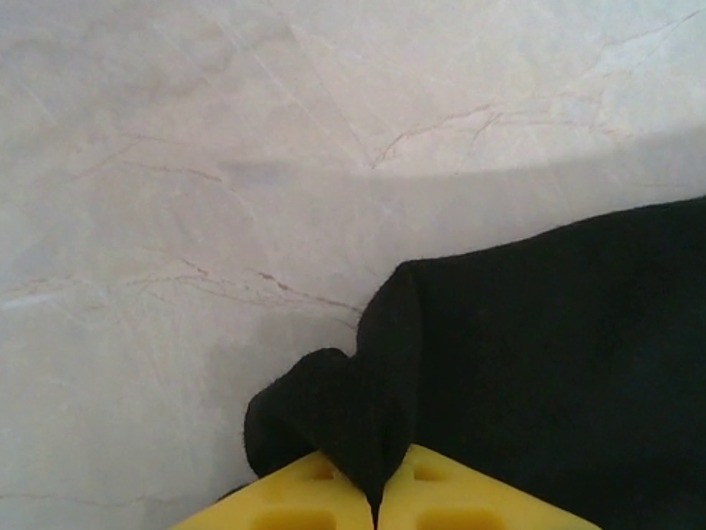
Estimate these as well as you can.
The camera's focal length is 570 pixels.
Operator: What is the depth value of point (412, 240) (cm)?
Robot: Approximately 12.4 centimeters
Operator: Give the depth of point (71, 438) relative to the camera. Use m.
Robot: Approximately 0.109 meters
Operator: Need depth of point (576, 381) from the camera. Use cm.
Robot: Approximately 11.7 centimeters
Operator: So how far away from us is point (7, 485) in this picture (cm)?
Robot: Approximately 10.6 centimeters
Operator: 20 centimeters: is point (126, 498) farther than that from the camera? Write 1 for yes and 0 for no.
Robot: 0
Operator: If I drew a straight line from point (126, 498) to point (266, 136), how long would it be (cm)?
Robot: Approximately 7.8 centimeters
